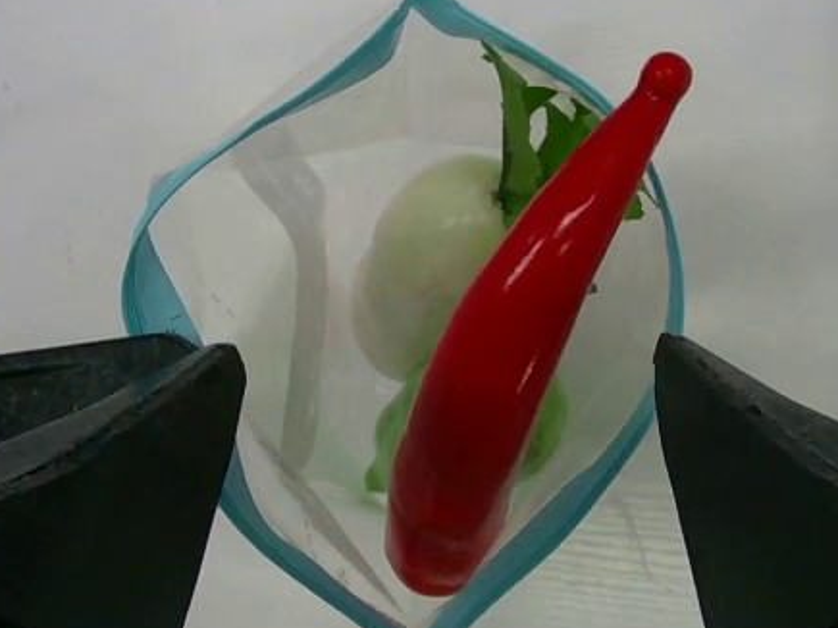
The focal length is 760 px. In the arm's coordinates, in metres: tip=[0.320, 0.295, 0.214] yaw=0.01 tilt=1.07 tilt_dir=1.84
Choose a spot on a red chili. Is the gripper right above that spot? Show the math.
Red chili: at (509, 332)
Where the gripper would land: (654, 363)
Gap right in the image ≈ 0.013 m (measured parallel to the ground, though from here the point appears left of the landing spot)
Gap up in the image ≈ 0.005 m
Image right, in the arm's axes = (cos(yaw), sin(yaw)) = (cos(0.01), sin(0.01)) = (1.000, 0.010)
Image up, in the arm's axes = (-sin(yaw), cos(yaw)) = (-0.010, 1.000)
Move = gap right × image right + gap up × image up = 0.013 × (1.000, 0.010) + 0.005 × (-0.010, 1.000) = (0.013, 0.005) m
New position = tip + move = (0.320, 0.295) + (0.013, 0.005) = (0.333, 0.300) m
Length of the move = √(0.013² + 0.005²) = 0.014 m
Lined up (within 0.02 m)? 0.014 < 0.02, so yes
